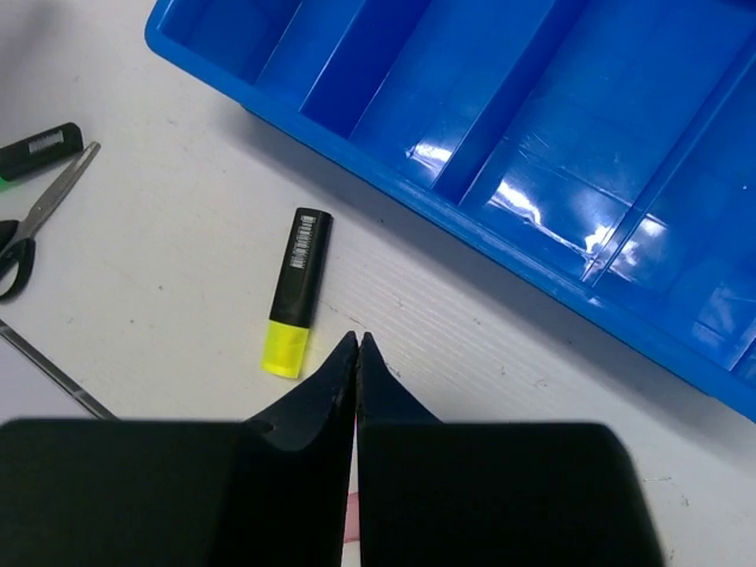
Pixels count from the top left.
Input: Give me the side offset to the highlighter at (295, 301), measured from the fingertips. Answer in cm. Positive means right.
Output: -4.4
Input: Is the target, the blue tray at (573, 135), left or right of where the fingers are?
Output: right
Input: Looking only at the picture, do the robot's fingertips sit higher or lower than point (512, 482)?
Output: Higher.
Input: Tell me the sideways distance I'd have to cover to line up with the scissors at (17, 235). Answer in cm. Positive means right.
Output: -28.6
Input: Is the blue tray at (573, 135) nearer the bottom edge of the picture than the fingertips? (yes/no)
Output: No.
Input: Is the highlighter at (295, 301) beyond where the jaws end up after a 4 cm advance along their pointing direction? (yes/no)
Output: Yes.
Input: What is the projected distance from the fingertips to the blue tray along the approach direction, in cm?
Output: 14.2
